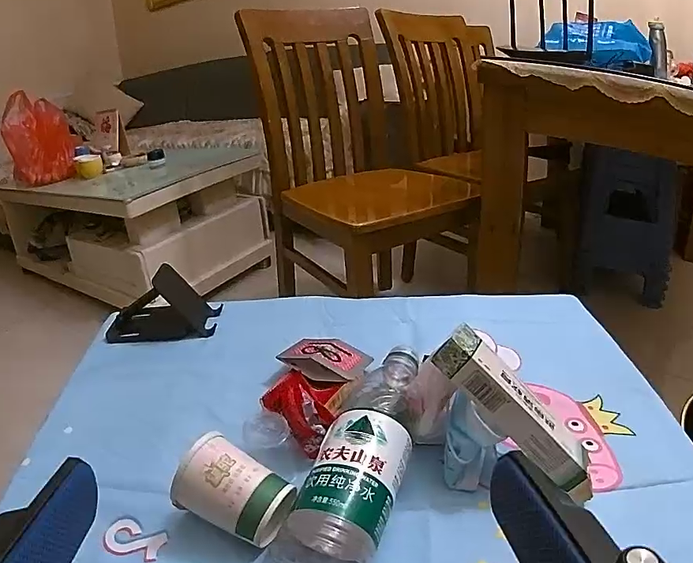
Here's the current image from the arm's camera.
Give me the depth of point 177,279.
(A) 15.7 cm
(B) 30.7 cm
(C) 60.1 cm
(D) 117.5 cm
C
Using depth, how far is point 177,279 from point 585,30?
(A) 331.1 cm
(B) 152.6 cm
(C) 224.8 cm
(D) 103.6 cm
B
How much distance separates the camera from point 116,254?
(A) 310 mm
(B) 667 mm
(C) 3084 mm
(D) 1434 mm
D
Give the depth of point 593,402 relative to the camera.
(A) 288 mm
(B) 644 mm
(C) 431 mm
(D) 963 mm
C
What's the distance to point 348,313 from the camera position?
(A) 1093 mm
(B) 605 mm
B
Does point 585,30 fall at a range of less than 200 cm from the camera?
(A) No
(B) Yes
B
